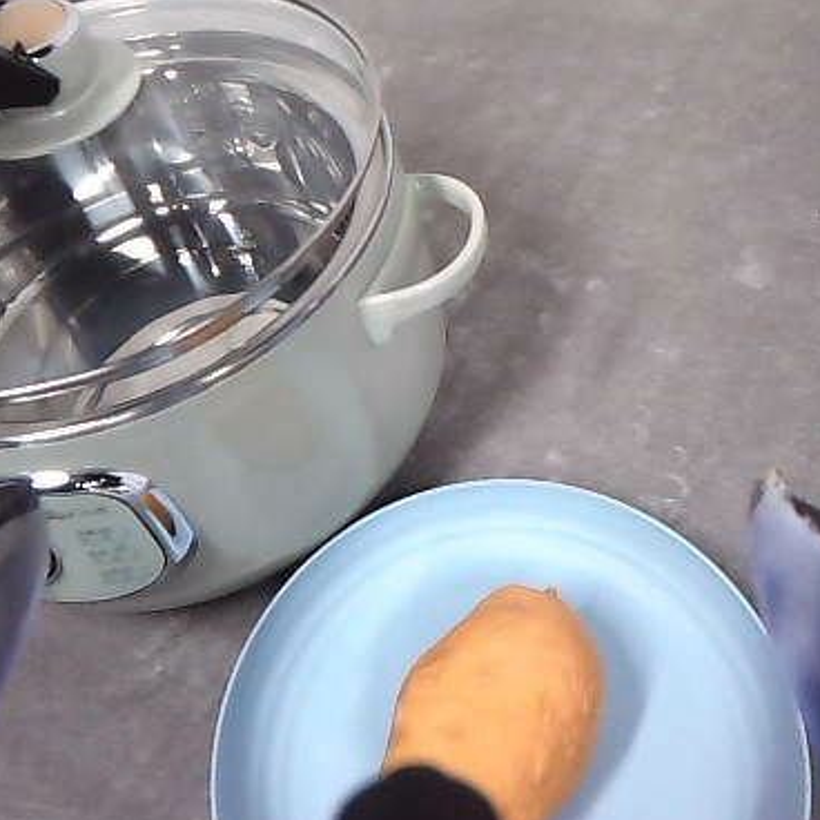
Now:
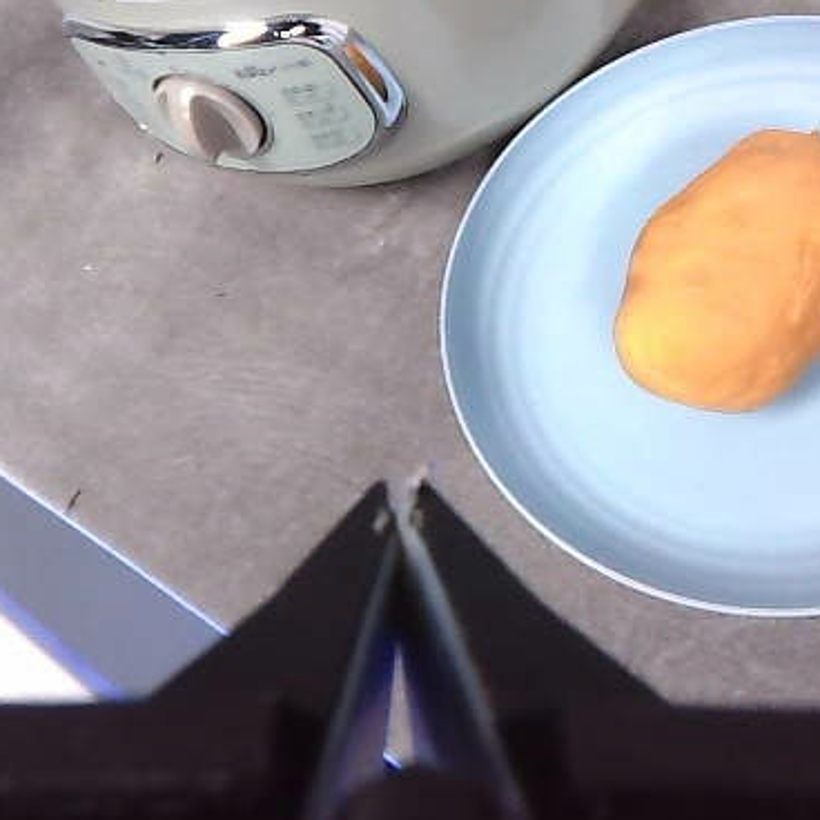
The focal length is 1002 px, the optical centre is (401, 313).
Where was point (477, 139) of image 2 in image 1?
[262, 572]
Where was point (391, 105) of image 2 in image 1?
[180, 545]
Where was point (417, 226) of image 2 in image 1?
[196, 651]
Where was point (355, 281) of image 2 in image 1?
[127, 711]
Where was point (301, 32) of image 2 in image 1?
[102, 483]
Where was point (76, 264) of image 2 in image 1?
out of view
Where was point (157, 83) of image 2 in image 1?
out of view
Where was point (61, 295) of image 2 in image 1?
out of view
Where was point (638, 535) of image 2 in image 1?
out of view
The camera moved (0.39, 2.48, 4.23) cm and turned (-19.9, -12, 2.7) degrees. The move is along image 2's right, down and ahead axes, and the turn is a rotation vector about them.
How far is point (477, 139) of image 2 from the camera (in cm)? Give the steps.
Match in image 1: (262, 572)
Lens distortion: small
Corrected for the turn = (262, 572) rotated by (19.9, 12, -2.7) degrees = (480, 218)
Disparity in y = 218 - 139 = 79 px
Pixels from centre = 218 - 313 = -95 px
Depth = (focal length · move down - pixels from centre · move ahead) / disparity = (1002 · 2.48 - (-95) · 4.23) / 79 = (2484.96 - (-401.85)) / 79 = 2886.81 / 79 = 36.5 cm
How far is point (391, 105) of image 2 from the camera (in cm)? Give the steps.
Match in image 1: (180, 545)
Lens distortion: small
Corrected for the turn = (180, 545) rotated by (19.9, 12, -2.7) degrees = (400, 195)
Disparity in y = 195 - 105 = 90 px
Pixels from centre = 195 - 313 = -118 px
Depth = (focal length · move down - pixels from centre · move ahead) / disparity = (1002 · 2.48 - (-118) · 4.23) / 90 = (2484.96 - (-499.14)) / 90 = 2984.1 / 90 = 33.2 cm
